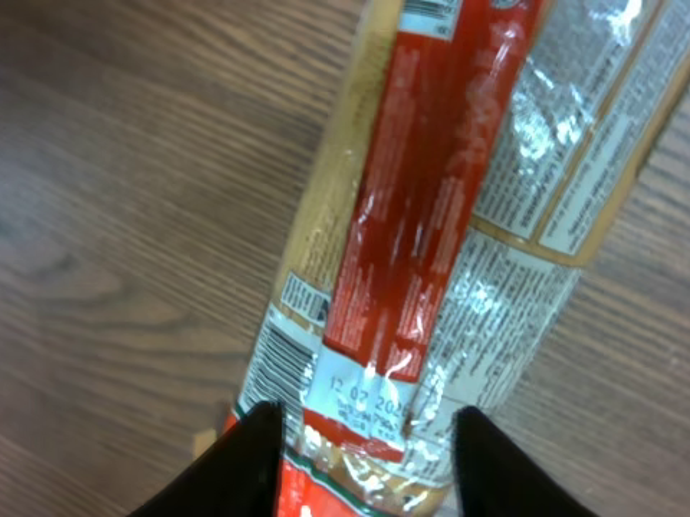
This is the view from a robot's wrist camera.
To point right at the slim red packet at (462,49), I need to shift 2.0 cm right and 7.0 cm up.
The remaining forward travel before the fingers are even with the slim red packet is 3.6 cm.
